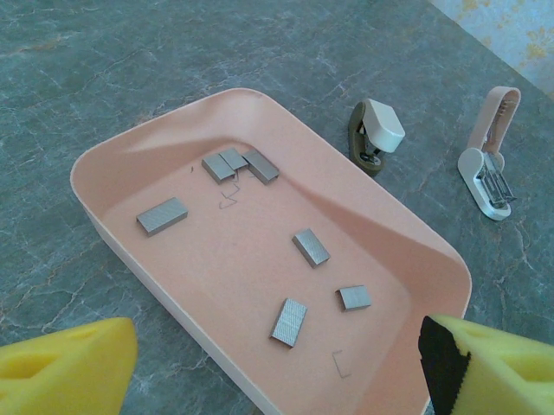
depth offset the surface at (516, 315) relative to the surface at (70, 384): 17 centimetres.
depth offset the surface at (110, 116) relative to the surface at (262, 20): -14 centimetres.
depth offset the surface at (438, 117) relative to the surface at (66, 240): 19 centimetres.
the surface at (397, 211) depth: 20 centimetres.
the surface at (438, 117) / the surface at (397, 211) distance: 22 centimetres.
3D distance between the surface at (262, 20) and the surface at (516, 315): 36 centimetres.
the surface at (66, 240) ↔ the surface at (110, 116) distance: 10 centimetres.
